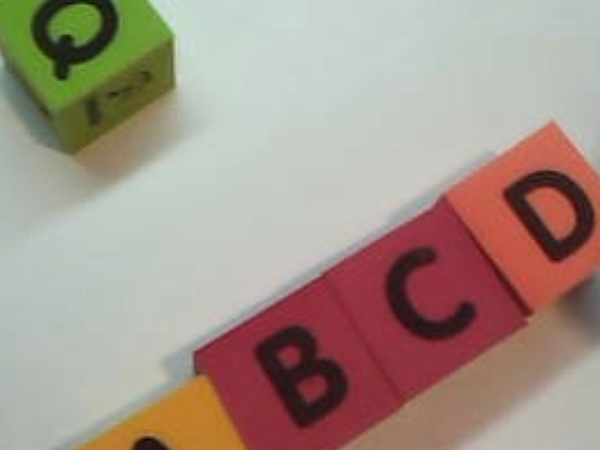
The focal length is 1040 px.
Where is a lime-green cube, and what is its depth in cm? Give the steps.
Position in the image: (77, 31)
Edge pixels: (24, 83), (149, 0)
Size in pixels = sqrt((149 - 24)^2 + (83 - 0)^2) = 150 px
Real size: about 5.4 cm
Depth = focal length * real size / size in pixels = 1040 * 5.4 / 150 = 37.4 cm
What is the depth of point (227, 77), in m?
0.429
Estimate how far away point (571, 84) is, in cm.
43.4
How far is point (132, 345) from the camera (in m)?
0.391
